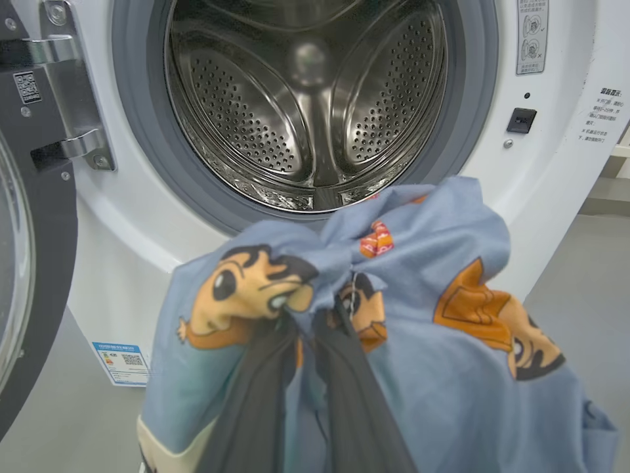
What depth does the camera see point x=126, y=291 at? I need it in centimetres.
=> 36.5
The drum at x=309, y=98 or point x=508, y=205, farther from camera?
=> drum at x=309, y=98
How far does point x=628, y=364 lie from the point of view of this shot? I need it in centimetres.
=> 58.8
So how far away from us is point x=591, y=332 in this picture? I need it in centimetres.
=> 64.8
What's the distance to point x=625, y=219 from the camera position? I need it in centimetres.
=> 104.9
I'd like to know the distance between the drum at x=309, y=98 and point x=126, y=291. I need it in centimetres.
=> 39.6
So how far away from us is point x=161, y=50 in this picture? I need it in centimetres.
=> 24.9
